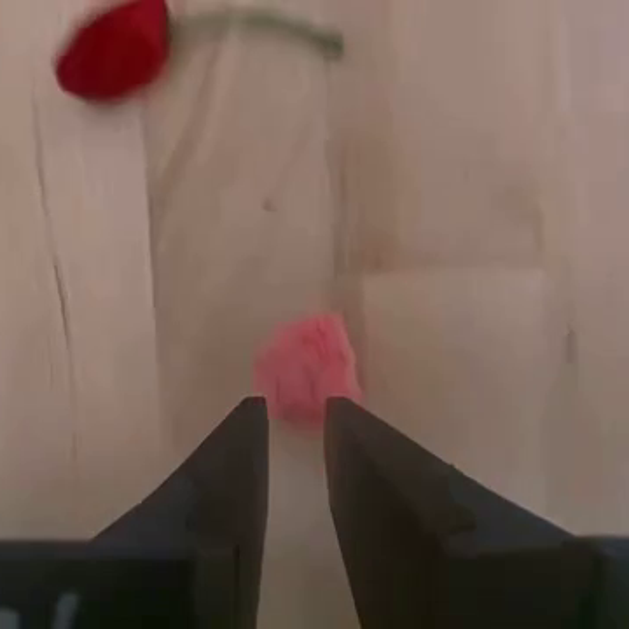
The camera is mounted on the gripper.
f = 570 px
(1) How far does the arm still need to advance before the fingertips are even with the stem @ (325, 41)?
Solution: 5.2 cm
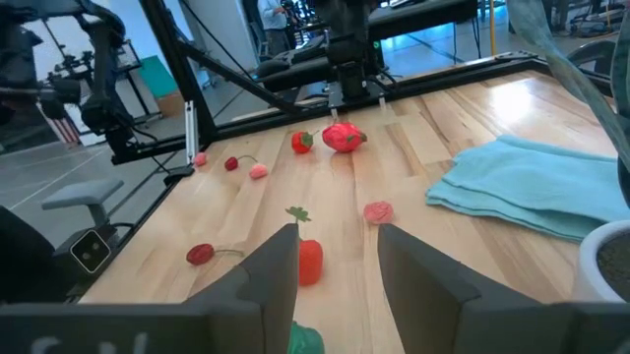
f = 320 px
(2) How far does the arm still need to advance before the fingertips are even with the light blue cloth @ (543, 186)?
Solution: 19.8 cm
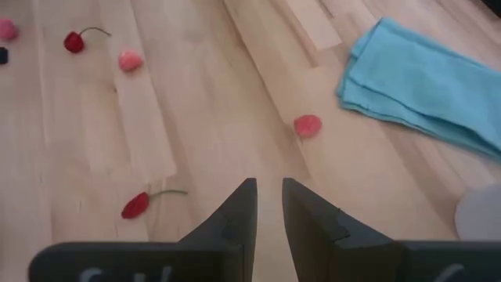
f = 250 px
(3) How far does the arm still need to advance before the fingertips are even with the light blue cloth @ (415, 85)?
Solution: 23.5 cm
